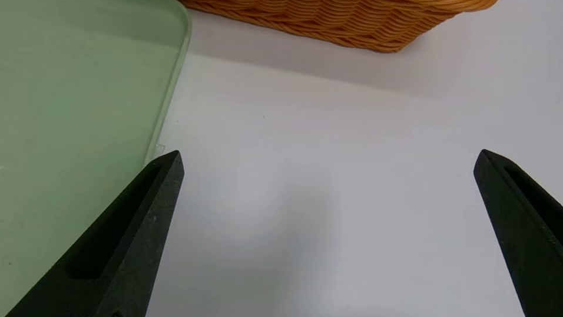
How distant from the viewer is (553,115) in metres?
0.331

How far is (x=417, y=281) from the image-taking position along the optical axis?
242 millimetres

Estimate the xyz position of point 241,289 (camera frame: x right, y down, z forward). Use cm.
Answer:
(-2.4, 7.9, 22.6)

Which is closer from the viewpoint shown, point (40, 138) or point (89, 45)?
point (40, 138)

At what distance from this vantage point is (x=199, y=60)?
0.997 feet

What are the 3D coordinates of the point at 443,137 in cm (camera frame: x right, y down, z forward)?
(12.9, -1.7, 30.1)

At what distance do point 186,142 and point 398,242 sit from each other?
160mm

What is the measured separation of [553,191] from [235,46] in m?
0.278

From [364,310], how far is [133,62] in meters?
0.238

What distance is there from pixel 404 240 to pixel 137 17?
10.41 inches

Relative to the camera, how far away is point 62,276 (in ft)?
0.229

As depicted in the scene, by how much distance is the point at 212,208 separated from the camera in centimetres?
24.8

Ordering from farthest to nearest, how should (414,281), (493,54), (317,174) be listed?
(493,54)
(317,174)
(414,281)

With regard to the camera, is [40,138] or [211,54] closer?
[40,138]

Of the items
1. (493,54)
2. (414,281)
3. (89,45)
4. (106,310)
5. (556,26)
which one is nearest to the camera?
(106,310)

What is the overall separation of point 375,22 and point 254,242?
0.617 feet

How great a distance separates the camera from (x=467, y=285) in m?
0.245

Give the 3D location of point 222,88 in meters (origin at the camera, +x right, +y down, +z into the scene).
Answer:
(-0.045, -0.053, 0.295)

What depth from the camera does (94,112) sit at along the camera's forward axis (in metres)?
0.266

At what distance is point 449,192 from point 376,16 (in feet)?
0.466

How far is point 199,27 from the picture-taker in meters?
0.321

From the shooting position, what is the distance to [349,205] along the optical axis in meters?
0.262

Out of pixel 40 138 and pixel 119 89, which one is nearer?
pixel 40 138
